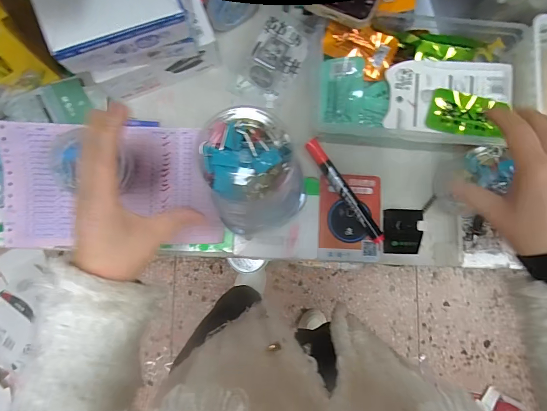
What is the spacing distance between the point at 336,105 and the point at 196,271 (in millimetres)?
1042

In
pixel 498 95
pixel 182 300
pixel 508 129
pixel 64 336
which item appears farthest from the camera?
pixel 182 300

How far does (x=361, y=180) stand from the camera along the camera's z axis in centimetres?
43.0

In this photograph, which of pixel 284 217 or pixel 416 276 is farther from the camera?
pixel 416 276

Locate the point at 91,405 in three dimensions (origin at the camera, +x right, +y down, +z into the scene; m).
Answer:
(-0.138, 0.151, 0.266)

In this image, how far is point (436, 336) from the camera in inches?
51.95

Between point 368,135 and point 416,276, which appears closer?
point 368,135

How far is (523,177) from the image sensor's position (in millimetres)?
273

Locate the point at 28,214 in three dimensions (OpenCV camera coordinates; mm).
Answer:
(-276, 11, 396)

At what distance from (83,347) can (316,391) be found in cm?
17.5

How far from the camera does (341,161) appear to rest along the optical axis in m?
0.442

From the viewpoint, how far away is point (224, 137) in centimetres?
24.7

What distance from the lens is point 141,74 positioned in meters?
0.386

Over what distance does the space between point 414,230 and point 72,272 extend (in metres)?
0.353

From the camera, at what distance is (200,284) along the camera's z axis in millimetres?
1311

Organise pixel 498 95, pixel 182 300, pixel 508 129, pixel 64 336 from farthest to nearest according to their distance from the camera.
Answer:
pixel 182 300 → pixel 498 95 → pixel 508 129 → pixel 64 336

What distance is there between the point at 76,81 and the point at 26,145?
3.79 inches

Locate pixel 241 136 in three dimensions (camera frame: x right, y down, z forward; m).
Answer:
(-0.023, -0.049, 0.249)

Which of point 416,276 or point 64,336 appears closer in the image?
point 64,336

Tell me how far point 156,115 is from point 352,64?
0.240 m

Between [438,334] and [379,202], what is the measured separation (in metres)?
1.128

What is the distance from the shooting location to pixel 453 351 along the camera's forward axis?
131.1 cm

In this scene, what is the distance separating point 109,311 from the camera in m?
0.265
